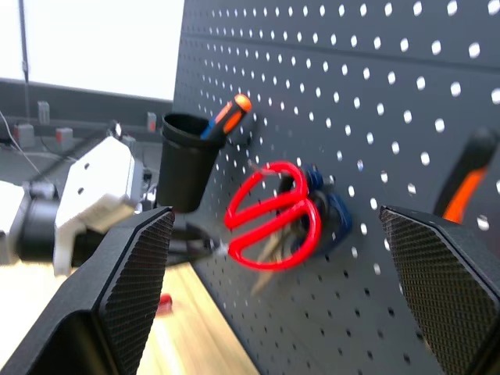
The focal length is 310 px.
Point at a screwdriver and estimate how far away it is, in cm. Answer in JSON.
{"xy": [221, 125], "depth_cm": 34.9}
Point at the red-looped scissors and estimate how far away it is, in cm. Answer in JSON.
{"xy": [292, 203], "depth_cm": 24.9}
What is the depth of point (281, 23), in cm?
31.4
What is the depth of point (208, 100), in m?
0.475
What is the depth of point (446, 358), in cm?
7.2
